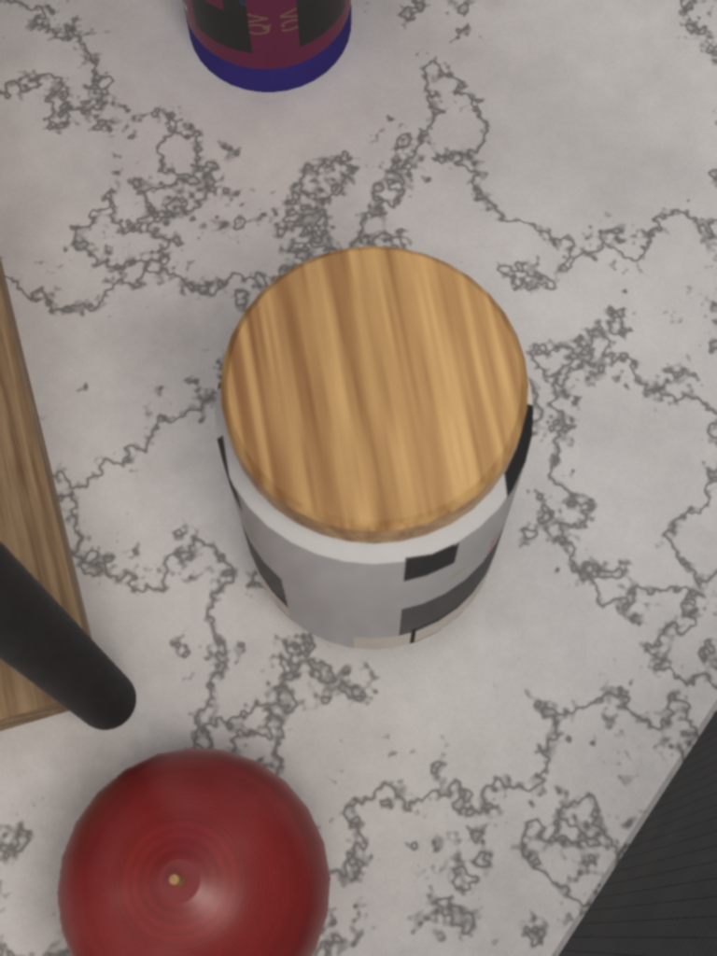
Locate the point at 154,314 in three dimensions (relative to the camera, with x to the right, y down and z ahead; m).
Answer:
(-0.074, -0.059, 0.495)

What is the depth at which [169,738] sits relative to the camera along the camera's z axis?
446 mm

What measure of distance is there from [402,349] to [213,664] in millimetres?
157

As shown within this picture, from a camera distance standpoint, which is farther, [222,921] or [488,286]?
[488,286]

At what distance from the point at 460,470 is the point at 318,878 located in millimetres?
130

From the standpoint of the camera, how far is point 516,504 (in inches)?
18.53

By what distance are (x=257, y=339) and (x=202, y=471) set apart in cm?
13.9

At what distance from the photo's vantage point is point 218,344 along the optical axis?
19.32 inches

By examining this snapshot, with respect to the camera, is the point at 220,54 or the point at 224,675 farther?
the point at 220,54

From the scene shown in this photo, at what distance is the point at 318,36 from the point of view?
50.3 centimetres

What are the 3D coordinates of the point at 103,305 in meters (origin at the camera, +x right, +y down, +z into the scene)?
(-0.093, -0.062, 0.496)

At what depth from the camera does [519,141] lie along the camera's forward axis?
516mm

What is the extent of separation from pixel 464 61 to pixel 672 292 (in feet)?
0.40

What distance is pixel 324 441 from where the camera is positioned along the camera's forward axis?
33.5cm

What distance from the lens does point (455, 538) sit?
0.35 metres

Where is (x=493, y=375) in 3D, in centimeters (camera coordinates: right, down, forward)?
(3.4, -2.5, 34.0)

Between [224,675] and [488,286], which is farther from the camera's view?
[488,286]

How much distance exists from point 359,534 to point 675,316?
0.685ft

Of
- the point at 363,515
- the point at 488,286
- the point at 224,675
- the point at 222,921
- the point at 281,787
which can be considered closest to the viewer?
the point at 363,515

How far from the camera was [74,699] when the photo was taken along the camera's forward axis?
15.39 inches

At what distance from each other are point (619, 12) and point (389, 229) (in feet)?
0.43

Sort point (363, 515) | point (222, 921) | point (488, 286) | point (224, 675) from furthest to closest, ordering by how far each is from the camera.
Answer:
point (488, 286) → point (224, 675) → point (222, 921) → point (363, 515)

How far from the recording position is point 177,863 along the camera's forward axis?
1.194ft
